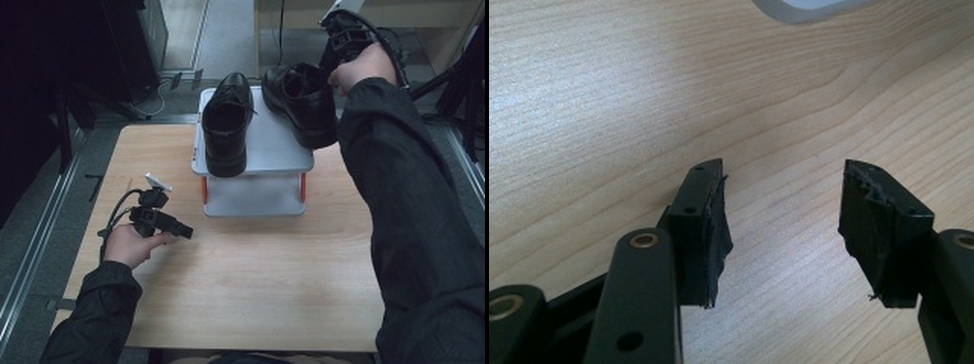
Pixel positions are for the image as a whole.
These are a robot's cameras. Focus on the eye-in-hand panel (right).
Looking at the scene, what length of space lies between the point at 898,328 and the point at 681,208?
14.6 centimetres

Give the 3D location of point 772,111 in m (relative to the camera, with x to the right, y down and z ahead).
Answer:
(0.017, -0.029, 0.134)

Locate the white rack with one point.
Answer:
(805, 11)

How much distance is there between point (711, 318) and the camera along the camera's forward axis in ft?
0.418

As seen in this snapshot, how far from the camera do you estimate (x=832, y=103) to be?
144 mm

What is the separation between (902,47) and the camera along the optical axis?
0.518ft

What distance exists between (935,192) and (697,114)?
13.3 centimetres

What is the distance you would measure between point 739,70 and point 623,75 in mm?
43

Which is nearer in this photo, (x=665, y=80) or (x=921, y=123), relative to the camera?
(x=665, y=80)

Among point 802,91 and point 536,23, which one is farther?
point 802,91

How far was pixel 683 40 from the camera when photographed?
0.396 ft

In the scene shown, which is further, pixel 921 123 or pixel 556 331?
pixel 921 123

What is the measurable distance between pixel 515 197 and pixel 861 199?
10.3 cm

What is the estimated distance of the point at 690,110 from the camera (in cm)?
12.3

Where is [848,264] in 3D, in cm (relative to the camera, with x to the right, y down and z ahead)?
(5.5, 3.8, 15.0)

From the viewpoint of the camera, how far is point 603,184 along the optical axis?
113mm

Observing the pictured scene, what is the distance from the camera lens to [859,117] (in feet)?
0.491

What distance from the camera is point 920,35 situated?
162mm
